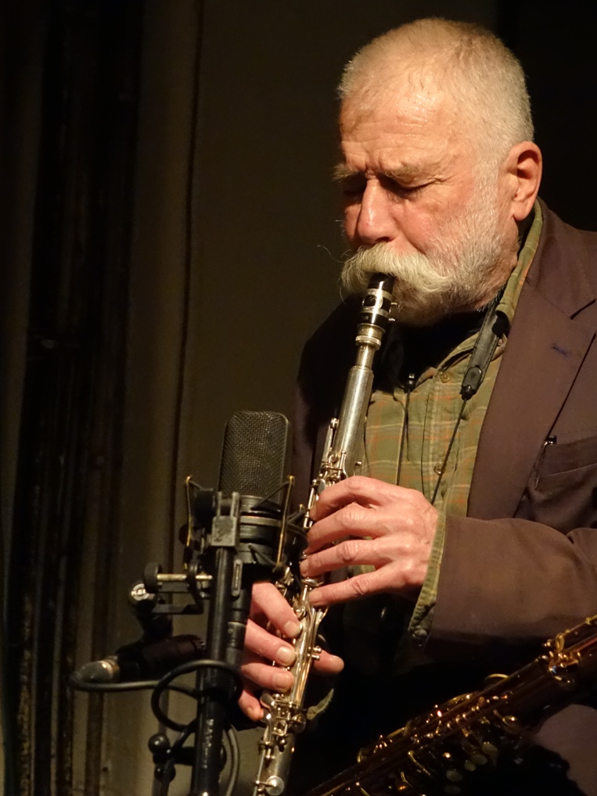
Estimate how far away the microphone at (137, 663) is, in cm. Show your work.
Edges: (73, 673), (204, 652)
Real size across the line of sight ≈ 9.7 cm
Size in pixels = √((204 - 73)² + (673 - 652)²) = 133 px
Focal length ≈ 2920 px
Distance from the camera = focal length × real size / size in pixels = 2920 × 9.7 / 133 = 213.0 cm
